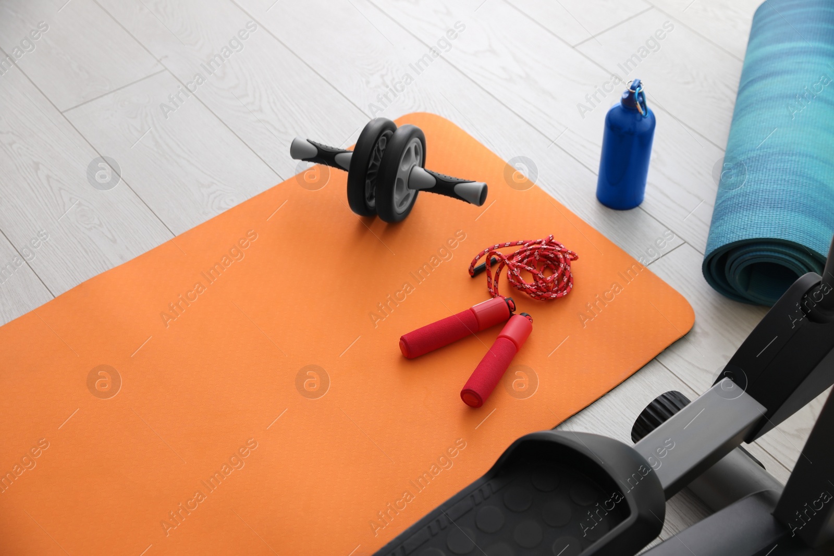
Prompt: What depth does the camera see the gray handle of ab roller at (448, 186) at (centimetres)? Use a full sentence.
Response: In camera coordinates, the gray handle of ab roller at (448, 186) has a depth of 124.9 cm.

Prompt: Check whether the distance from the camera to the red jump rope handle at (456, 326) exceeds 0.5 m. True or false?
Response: True.

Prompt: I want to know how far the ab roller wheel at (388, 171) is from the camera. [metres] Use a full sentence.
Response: The ab roller wheel at (388, 171) has a depth from the camera of 1.211 m.

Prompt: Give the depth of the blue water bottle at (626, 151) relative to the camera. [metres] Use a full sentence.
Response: From the lens, the blue water bottle at (626, 151) is about 1.244 m away.

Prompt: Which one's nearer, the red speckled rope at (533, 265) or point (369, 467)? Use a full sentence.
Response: Of the two, the red speckled rope at (533, 265) and point (369, 467), the one nearest the camera is point (369, 467).

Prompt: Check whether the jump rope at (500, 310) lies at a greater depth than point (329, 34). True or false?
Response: False.

